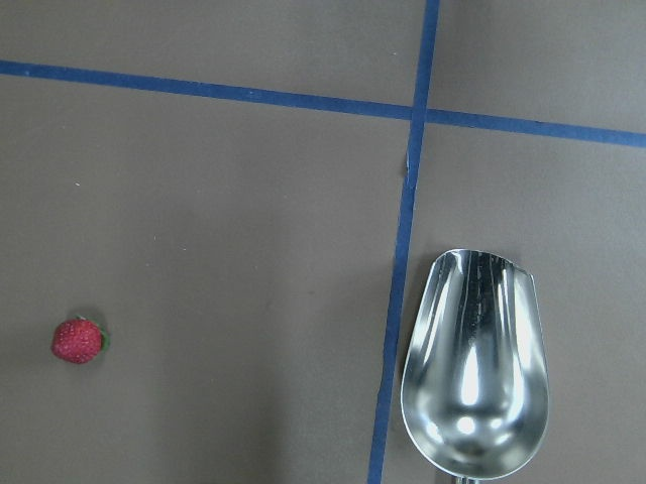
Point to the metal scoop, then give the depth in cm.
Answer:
(475, 363), 31.9cm
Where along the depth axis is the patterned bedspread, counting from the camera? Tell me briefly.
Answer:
No patterned bedspread in view, so I can't say.
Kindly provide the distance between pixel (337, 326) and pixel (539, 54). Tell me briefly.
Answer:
Around 24.3cm.
